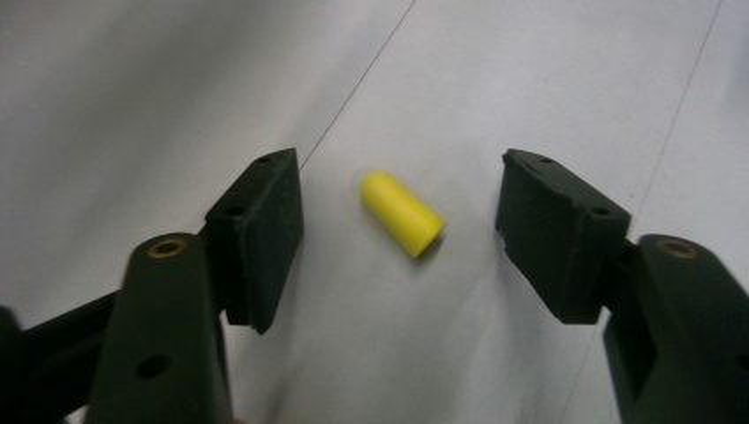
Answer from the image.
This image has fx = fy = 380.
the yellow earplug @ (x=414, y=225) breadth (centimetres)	1.0
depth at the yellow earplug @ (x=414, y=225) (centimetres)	9.6
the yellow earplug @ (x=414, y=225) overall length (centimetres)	2.4
